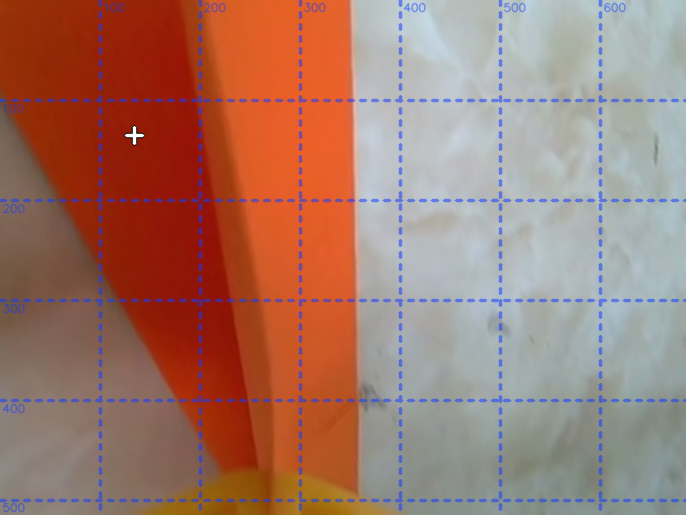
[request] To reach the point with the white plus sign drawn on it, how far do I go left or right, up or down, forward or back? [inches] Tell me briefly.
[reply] 0.9 inches to the left, 1.5 inches up and 1.8 inches forward from the fingertips.
